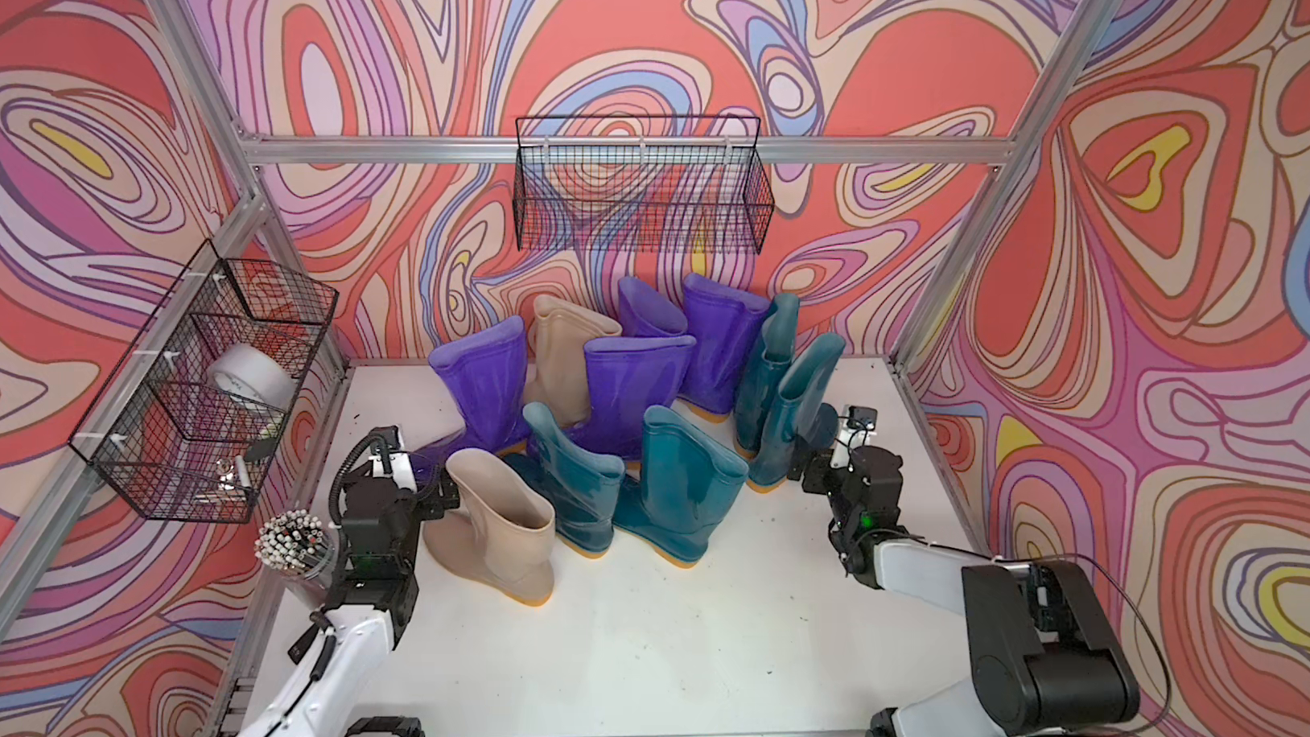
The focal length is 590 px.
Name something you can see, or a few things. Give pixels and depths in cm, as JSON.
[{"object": "back thin purple rain boot", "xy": [644, 310], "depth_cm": 98.2}]
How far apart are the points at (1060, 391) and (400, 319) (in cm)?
112.2
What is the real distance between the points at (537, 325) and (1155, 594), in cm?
86.4
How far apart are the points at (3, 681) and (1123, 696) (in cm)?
97.6
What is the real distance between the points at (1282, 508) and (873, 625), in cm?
46.1
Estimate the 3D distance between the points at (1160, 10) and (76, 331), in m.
1.292
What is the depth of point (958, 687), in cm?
55.3
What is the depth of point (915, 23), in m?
0.802
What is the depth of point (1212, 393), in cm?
63.9
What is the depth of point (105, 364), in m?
0.667
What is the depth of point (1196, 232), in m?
0.651
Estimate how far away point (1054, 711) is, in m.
0.447
